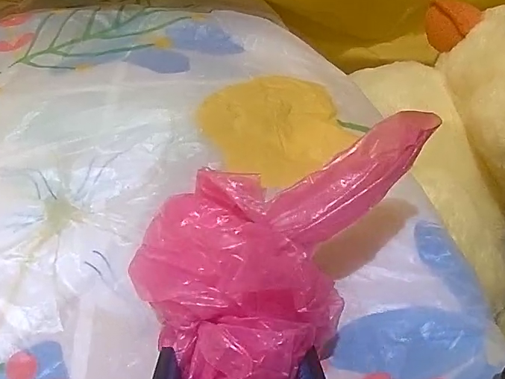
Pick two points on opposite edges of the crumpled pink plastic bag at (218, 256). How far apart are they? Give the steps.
Real span ≈ 5.7 cm
Endpoints: (150, 223), (339, 316)
Span in pixels = √((339 - 150)² + (316 - 223)²) = 211 px
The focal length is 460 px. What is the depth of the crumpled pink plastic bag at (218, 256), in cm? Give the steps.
Distance = focal length · real span / span in pixels = 460 · 5.7 / 211 = 12.4 cm
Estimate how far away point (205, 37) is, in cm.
23.6
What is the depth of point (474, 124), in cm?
22.7
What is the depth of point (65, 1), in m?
0.257
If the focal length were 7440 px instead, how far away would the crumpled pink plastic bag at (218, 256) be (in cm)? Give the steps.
Distance = focal length · real span / span in pixels = 7440 · 5.7 / 211 = 201.0 cm
